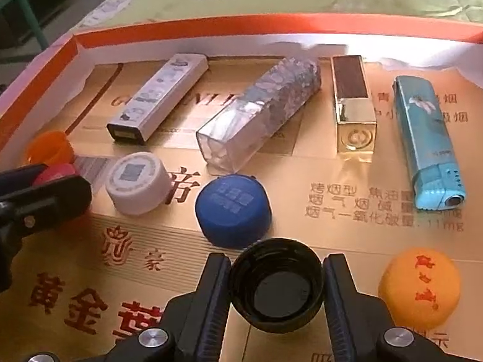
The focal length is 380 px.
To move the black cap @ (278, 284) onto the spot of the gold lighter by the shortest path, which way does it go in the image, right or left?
right
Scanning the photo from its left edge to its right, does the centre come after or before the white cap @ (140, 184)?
after
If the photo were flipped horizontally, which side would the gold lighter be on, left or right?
left
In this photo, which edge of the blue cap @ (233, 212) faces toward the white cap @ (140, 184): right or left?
left
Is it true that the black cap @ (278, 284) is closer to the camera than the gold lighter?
yes
